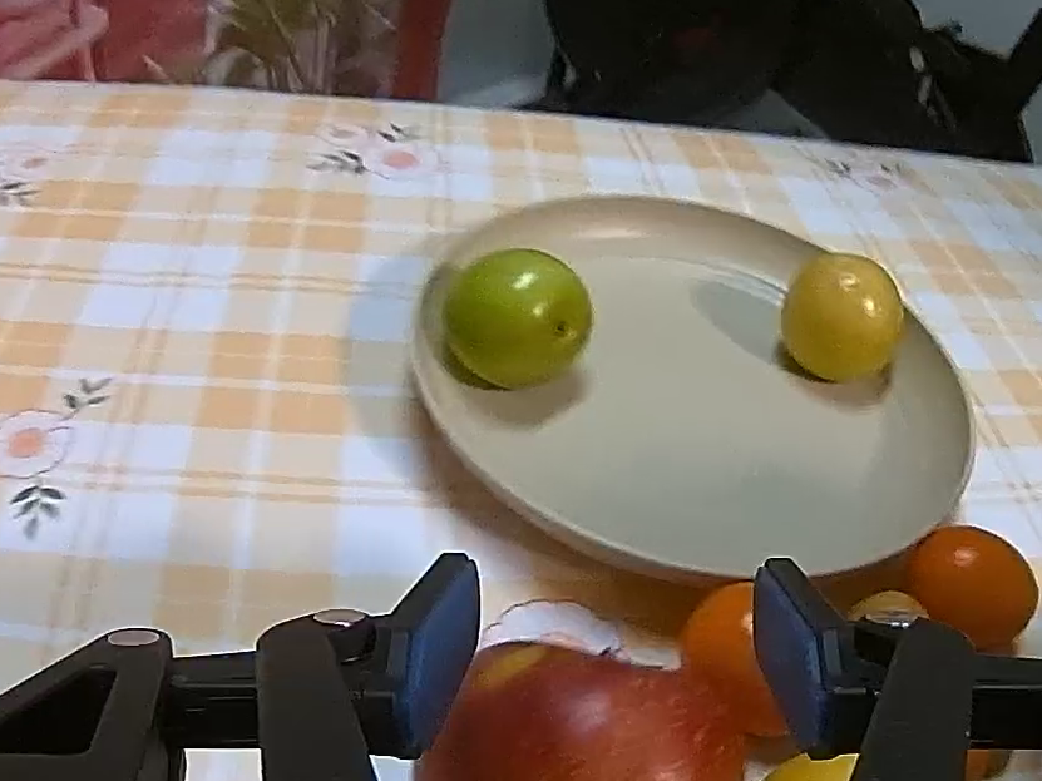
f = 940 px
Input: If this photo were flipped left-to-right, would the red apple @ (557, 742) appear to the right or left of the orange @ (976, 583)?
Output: right
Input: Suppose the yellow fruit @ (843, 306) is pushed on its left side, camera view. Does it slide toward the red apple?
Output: no
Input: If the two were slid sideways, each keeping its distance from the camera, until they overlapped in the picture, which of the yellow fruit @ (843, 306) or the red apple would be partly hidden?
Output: the yellow fruit
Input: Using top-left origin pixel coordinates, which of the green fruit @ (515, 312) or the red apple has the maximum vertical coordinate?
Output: the red apple
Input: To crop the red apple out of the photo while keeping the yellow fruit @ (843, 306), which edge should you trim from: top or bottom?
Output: bottom
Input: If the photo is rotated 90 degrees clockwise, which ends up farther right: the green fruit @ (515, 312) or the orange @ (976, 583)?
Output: the green fruit
